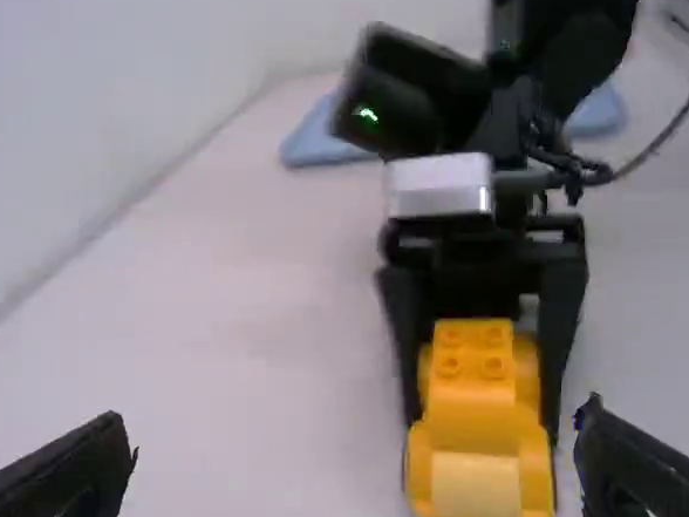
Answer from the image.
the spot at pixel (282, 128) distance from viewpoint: 0.747 meters.
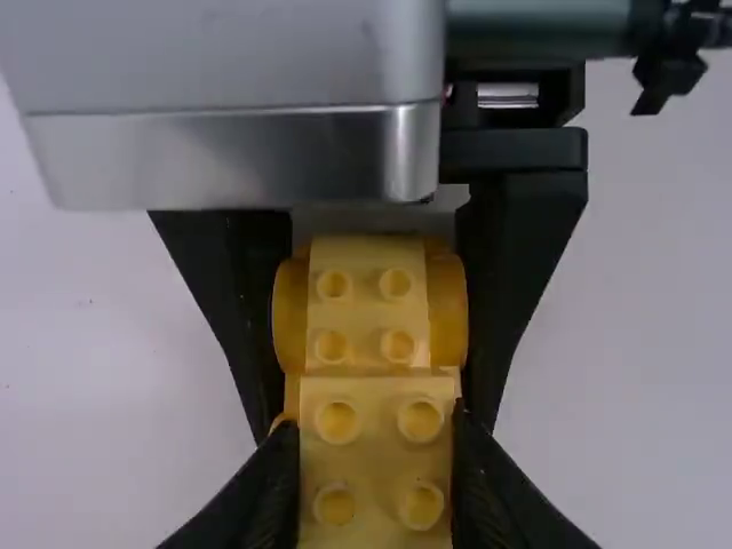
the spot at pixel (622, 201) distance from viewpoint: 0.169 meters.
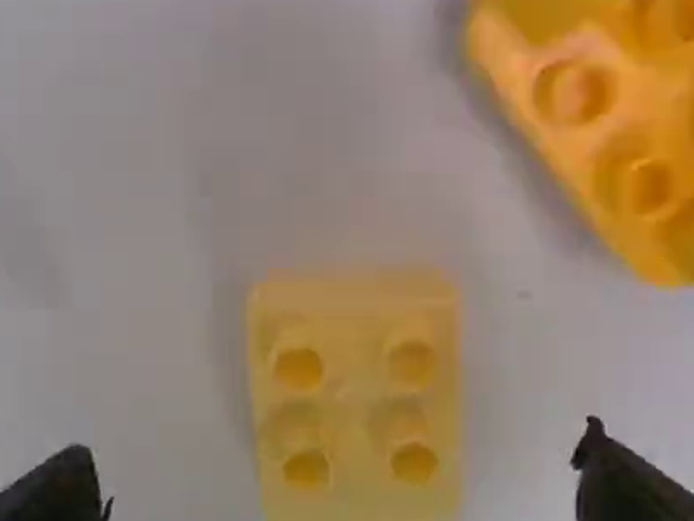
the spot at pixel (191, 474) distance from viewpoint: 0.135 meters.
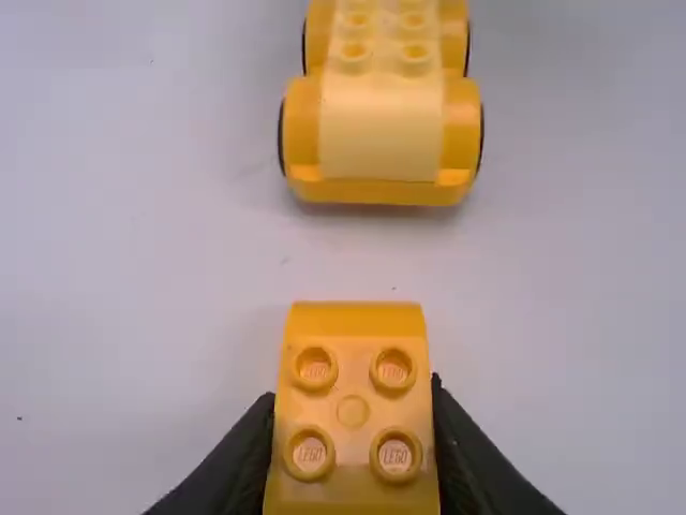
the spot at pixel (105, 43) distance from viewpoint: 0.194 meters.
